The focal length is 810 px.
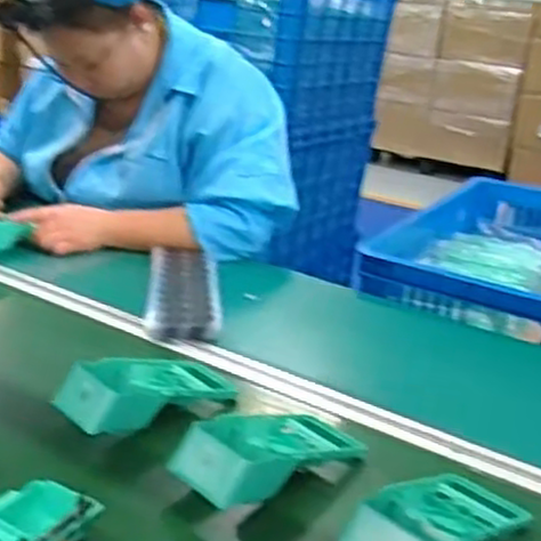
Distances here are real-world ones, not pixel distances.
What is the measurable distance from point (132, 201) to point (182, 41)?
0.979 feet

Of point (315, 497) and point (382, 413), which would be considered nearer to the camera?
point (315, 497)

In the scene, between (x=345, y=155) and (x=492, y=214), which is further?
(x=345, y=155)

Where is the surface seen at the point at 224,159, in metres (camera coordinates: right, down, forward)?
(-0.076, -0.183, 1.325)

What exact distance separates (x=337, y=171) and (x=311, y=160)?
0.873 feet

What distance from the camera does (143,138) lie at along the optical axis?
1.364 metres

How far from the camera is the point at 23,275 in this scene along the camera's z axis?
3.874 ft

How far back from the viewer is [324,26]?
7.583ft

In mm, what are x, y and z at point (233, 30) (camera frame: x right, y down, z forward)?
(-103, -664, 2238)

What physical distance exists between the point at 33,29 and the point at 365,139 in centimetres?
175.9

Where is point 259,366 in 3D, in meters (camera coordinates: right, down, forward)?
(-0.014, 0.120, 1.000)

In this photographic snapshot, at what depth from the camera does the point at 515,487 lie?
828 millimetres

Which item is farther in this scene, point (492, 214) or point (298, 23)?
point (298, 23)

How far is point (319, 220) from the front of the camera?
8.625 feet

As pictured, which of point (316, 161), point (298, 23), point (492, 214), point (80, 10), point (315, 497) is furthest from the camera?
point (316, 161)

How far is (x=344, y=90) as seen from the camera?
2.519 metres

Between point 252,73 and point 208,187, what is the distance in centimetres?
24.4

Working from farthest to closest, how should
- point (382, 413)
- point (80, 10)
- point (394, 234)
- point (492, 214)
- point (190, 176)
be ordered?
point (492, 214), point (394, 234), point (190, 176), point (80, 10), point (382, 413)

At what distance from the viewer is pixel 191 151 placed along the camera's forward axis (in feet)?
4.386

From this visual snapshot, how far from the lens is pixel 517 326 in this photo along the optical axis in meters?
1.350

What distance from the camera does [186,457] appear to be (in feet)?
2.318

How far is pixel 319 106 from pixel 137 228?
1204 mm

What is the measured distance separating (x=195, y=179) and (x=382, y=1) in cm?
148.4
